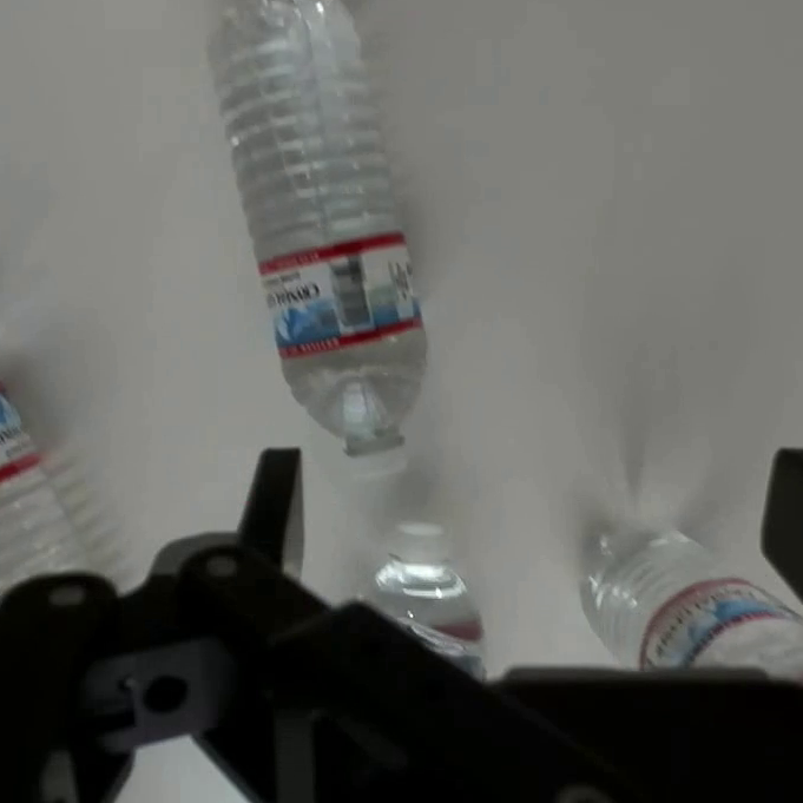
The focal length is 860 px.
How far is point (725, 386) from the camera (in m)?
0.412
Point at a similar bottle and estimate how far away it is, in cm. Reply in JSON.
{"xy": [680, 616], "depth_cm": 30.3}
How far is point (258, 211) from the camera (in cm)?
35.7
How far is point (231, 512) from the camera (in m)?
0.418
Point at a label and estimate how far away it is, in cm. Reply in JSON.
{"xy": [340, 297], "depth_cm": 34.7}
